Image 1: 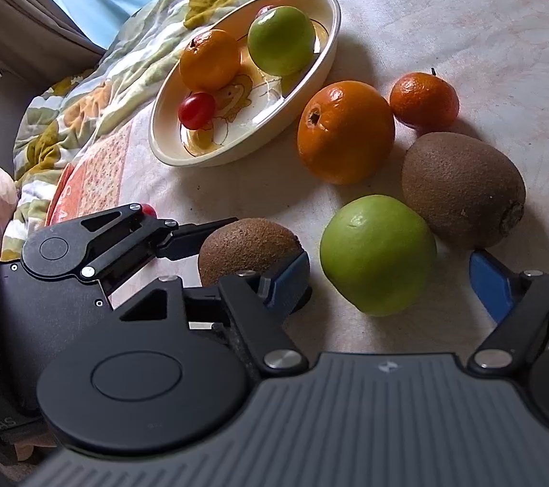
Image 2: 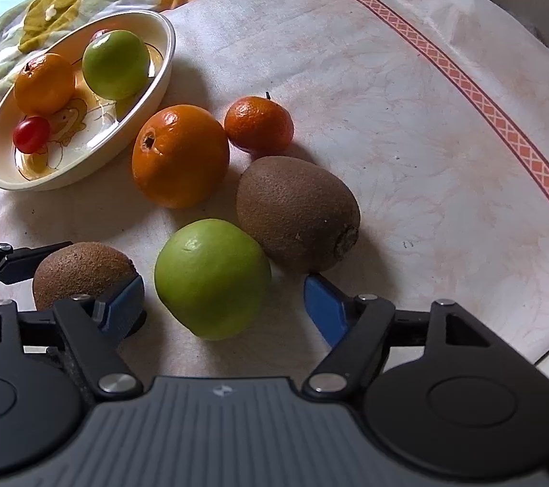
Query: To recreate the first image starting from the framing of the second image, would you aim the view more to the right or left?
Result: left
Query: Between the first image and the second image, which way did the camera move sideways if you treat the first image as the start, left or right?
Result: right
